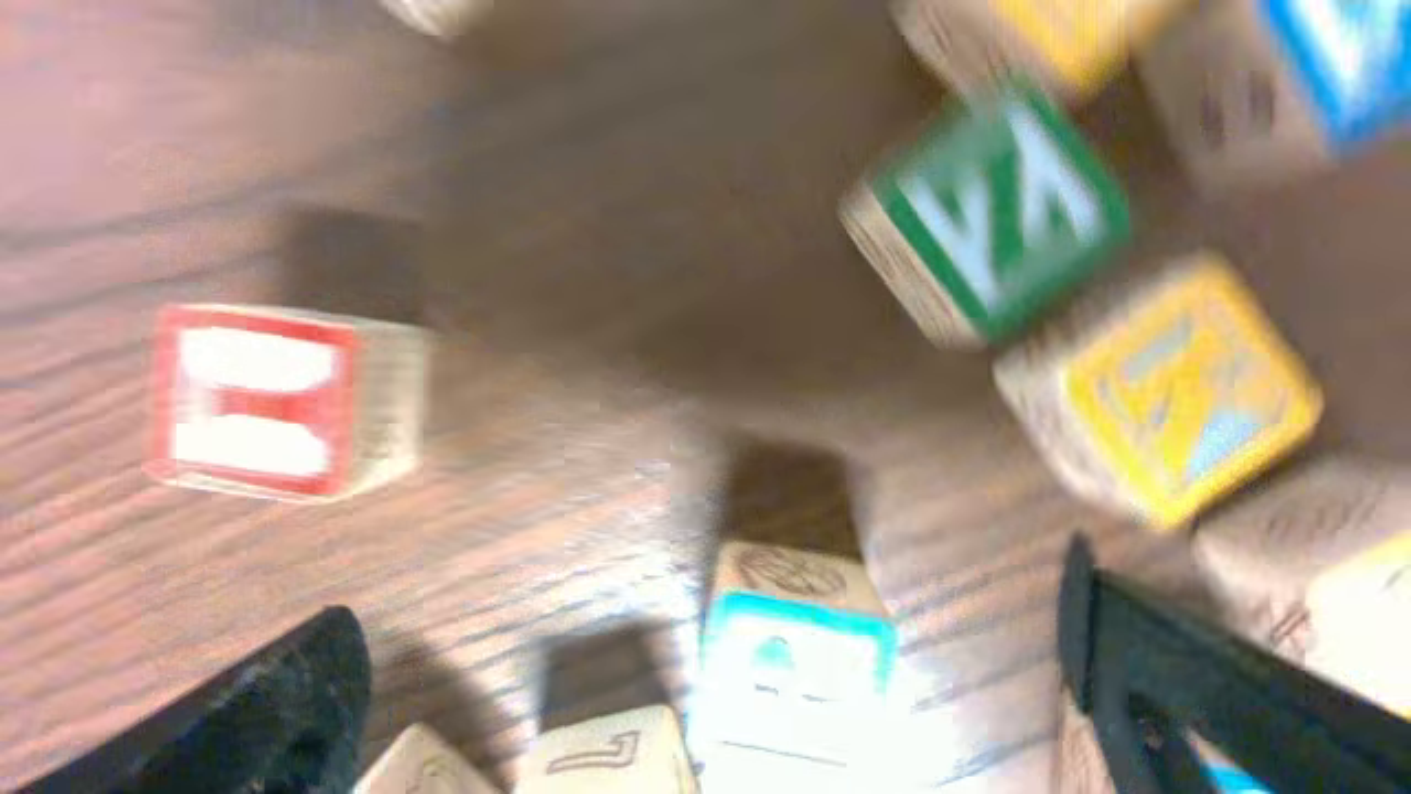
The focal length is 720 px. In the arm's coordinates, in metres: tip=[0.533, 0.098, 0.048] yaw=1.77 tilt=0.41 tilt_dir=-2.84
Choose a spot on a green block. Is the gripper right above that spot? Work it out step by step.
Green block: at (986, 210)
Where the gripper would land: (704, 601)
Error right in the picture ≈ 0.043 m
Error up in the picture ≈ 0.063 m
Picture right, in the arm's axes = (cos(yaw), sin(yaw)) = (cos(1.77), sin(1.77)) = (-0.198, 0.980)
Picture up, in the arm's axes = (-sin(yaw), cos(yaw)) = (-0.980, -0.198)
Move = error right * picture right + error up * picture up = 0.043 * (-0.198, 0.980) + 0.063 * (-0.980, -0.198) = (-0.070, 0.030) m
Target = tip + move = (0.533, 0.098) + (-0.070, 0.030) = (0.463, 0.128) m
Distance to move = sqrt((-0.070)^2 + 0.030^2) = 0.076 m
Lined up (within 0.02 m)? 0.076 >= 0.02, so no
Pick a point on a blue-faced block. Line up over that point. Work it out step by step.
Blue-faced block: at (796, 649)
Where the gripper would land: (704, 601)
Error right in the picture ≈ 0.015 m
Error up in the picture ≈ -0.007 m
Picture right, in the arm's axes = (cos(yaw), sin(yaw)) = (cos(1.77), sin(1.77)) = (-0.198, 0.980)
Picture up, in the arm's axes = (-sin(yaw), cos(yaw)) = (-0.980, -0.198)
Move = error right * picture right + error up * picture up = 0.015 * (-0.198, 0.980) + (-0.007) * (-0.980, -0.198) = (0.004, 0.016) m
Target = tip + move = (0.533, 0.098) + (0.004, 0.016) = (0.537, 0.114) m
Distance to move = sqrt(0.004^2 + 0.016^2) = 0.016 m
Already lined up (within 0.02 m)? 0.016 < 0.02, so yes
